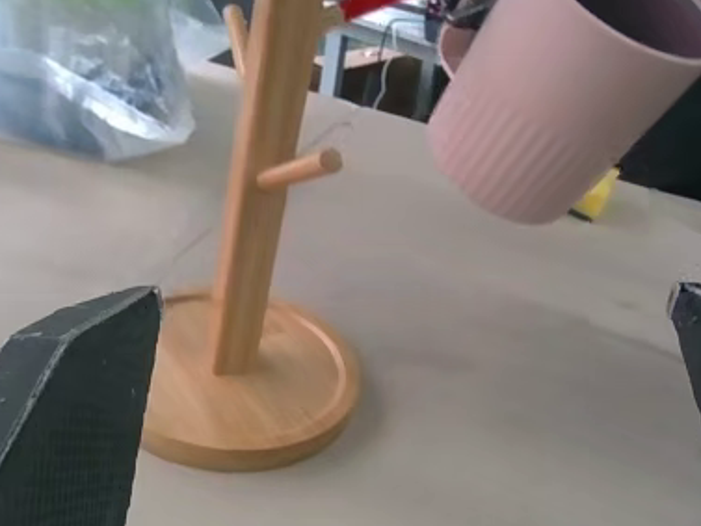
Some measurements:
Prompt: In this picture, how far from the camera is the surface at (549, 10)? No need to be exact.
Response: The depth is 27 cm.

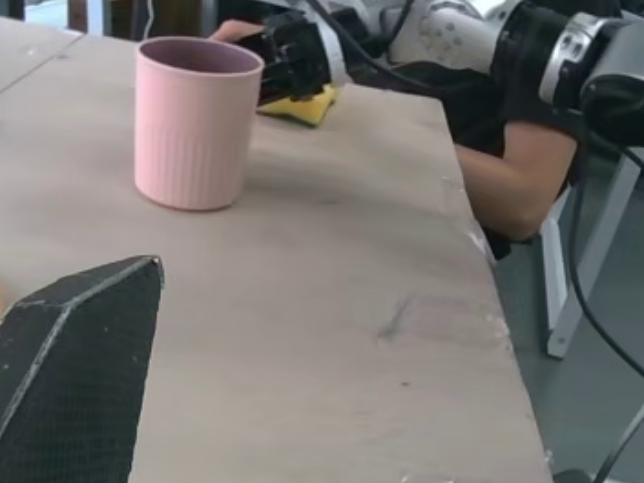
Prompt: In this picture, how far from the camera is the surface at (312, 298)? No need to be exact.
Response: The depth is 40 cm.

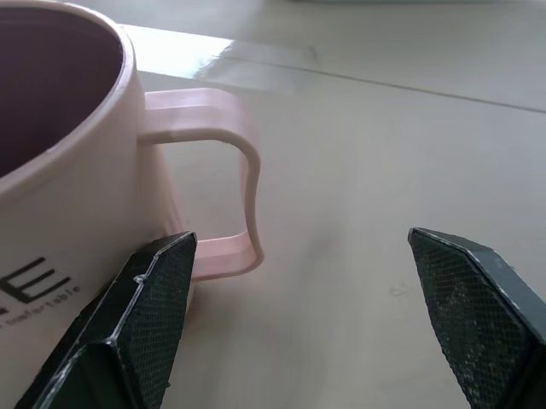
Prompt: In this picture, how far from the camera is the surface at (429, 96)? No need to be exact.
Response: The depth is 21 cm.

